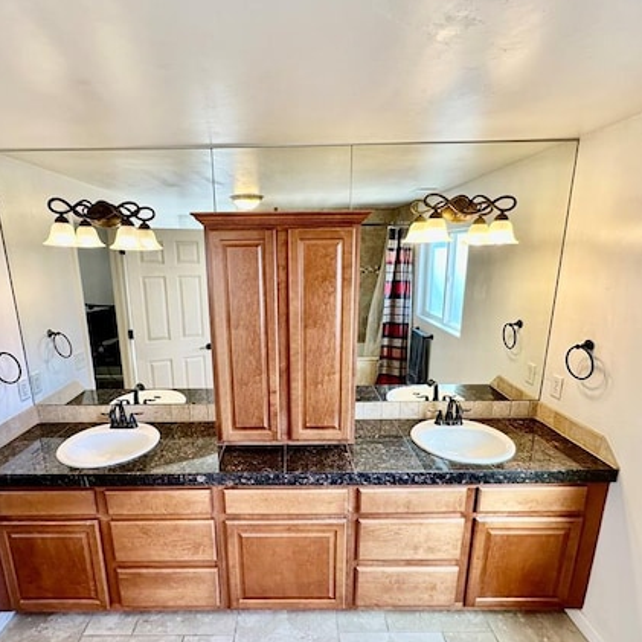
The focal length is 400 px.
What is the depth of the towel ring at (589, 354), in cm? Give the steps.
Edge pixels: (585, 339), (585, 380)
Actual size ~ 19.2 cm
Apparent size = 380 - 339 = 41 px
Depth = focal length * actual size / apparent size = 400 * 19.2 / 41 = 187.3 cm
